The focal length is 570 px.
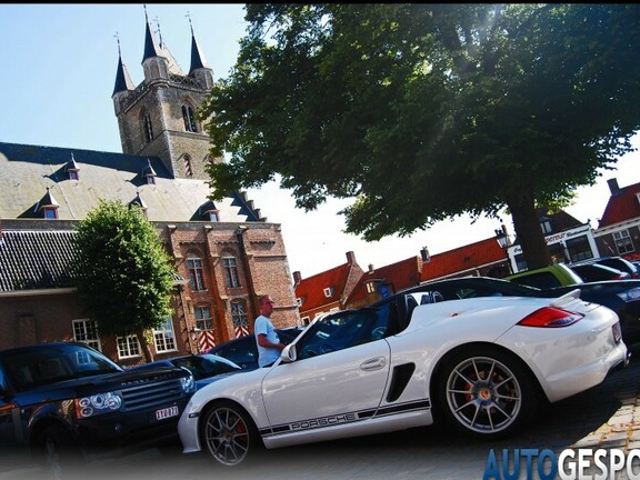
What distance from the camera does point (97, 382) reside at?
661 centimetres

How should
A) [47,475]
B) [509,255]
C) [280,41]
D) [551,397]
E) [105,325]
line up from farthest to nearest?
[509,255]
[105,325]
[280,41]
[47,475]
[551,397]

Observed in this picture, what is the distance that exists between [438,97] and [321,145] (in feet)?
12.1

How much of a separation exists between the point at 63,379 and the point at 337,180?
33.1 ft

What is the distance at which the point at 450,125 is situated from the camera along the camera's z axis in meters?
12.2

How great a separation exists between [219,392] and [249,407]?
17.0 inches

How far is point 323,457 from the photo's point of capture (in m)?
5.50

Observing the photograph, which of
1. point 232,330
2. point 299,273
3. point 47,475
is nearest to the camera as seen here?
point 47,475

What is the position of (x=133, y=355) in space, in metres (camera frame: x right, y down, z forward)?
(-11.38, 7.03, 34.94)

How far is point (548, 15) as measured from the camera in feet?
40.2

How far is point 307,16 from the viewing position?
16341mm

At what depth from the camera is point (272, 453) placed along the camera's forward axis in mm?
6020

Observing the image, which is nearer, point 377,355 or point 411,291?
point 377,355

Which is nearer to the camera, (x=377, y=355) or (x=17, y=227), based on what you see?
(x=377, y=355)

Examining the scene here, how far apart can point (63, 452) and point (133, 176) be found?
42.4m

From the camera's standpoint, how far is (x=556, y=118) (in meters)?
13.1

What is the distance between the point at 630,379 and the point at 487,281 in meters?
1.80

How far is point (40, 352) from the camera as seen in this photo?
7.65 m

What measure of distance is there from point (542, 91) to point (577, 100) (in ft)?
3.02

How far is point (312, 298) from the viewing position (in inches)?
2657

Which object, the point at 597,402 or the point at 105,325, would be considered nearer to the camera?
the point at 597,402

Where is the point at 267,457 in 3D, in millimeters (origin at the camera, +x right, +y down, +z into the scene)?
(-545, 2242, 5910)

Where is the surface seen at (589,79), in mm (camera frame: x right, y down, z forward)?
(5841, -3482, 12468)
